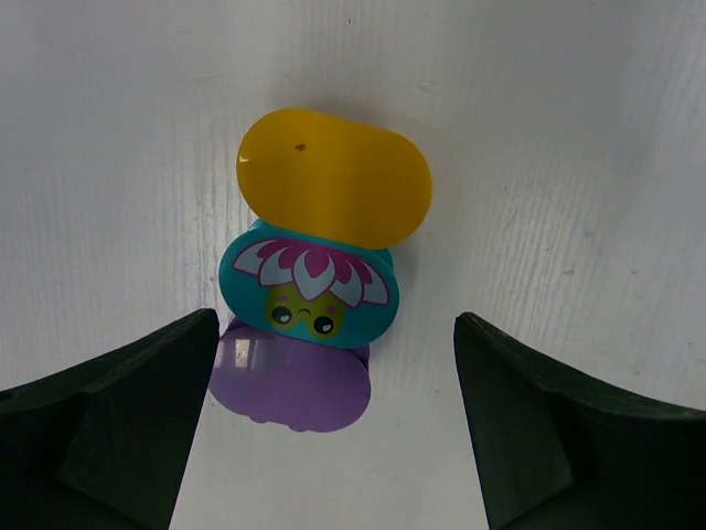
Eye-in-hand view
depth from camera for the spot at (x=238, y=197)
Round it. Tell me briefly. The spot at (x=238, y=197) sits about 7 inches away.
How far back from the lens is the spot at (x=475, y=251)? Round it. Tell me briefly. About 7 inches from the camera.
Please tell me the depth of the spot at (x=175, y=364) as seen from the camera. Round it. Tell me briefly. About 5 inches from the camera.
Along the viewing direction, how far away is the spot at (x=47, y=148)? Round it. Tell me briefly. It's roughly 6 inches from the lens.
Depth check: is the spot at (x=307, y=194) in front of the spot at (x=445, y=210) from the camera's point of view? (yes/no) yes
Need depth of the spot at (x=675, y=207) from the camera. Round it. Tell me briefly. It's about 7 inches away.
